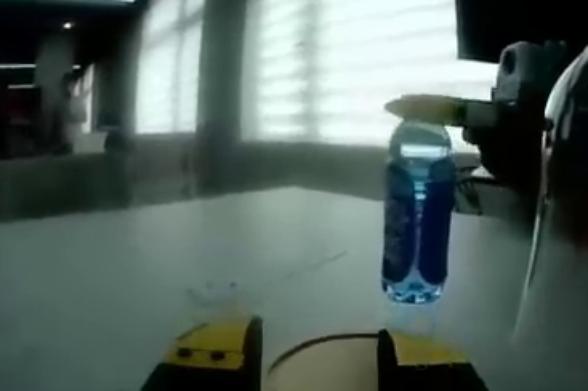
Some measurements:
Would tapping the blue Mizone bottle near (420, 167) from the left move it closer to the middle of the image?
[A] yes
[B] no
B
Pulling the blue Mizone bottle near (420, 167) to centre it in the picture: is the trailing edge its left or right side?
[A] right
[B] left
A
